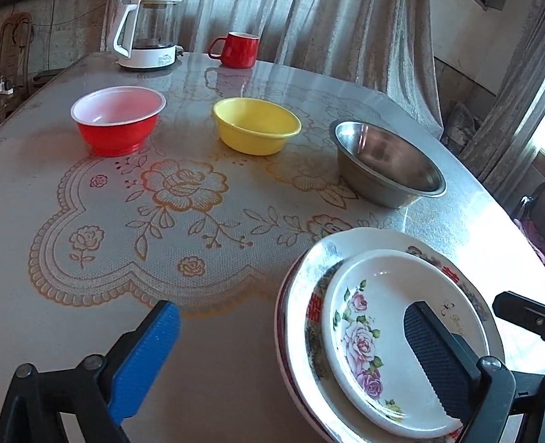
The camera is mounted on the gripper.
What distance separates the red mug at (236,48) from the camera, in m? about 0.579 m
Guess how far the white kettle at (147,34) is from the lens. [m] about 0.448 m
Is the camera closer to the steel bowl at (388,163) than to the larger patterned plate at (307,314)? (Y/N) N
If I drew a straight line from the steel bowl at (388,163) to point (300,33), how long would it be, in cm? about 159.0 cm
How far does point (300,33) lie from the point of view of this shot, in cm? about 151.3 cm
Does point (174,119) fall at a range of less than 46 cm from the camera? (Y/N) Y
